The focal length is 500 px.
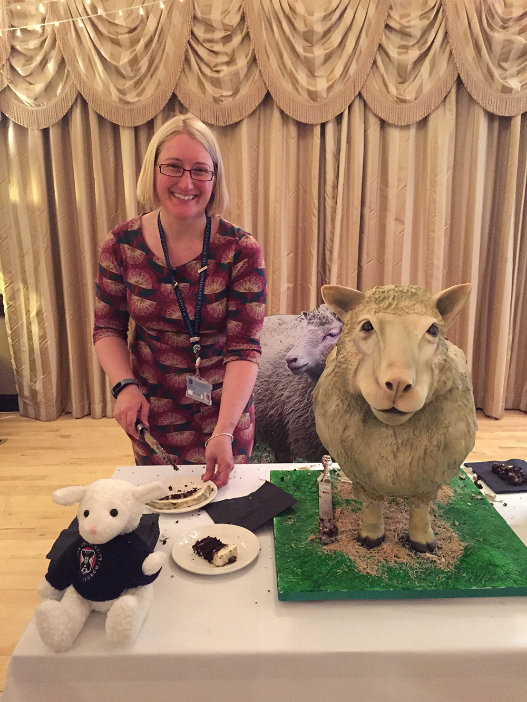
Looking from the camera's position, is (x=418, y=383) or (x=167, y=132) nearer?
(x=418, y=383)

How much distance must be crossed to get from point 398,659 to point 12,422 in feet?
10.5

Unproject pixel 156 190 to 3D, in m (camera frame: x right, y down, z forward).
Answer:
(-0.28, -0.42, 1.31)

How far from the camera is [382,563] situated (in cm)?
89

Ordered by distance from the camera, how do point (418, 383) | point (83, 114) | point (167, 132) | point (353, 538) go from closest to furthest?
1. point (418, 383)
2. point (353, 538)
3. point (167, 132)
4. point (83, 114)

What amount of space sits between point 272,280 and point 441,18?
1.73 meters

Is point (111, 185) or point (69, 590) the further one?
point (111, 185)

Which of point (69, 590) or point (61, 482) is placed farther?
point (61, 482)

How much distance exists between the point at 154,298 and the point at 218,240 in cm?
23

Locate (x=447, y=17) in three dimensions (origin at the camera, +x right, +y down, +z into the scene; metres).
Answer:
(1.02, -1.85, 2.76)

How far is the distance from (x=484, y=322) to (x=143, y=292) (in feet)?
8.76

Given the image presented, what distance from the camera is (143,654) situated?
28.8 inches

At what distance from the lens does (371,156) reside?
298 centimetres

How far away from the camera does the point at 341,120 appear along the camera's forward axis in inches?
117

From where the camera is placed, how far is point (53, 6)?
2.80 metres

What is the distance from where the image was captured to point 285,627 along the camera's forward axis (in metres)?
0.78

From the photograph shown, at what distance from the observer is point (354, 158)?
296 centimetres

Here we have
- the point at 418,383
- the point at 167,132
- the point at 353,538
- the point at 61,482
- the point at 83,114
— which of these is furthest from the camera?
the point at 83,114

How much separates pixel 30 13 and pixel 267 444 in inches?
109

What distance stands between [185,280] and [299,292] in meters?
1.94

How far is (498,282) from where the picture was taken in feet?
10.4

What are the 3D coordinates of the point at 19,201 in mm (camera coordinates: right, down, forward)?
(-1523, -932, 3111)

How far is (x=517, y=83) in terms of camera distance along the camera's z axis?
2.86 metres
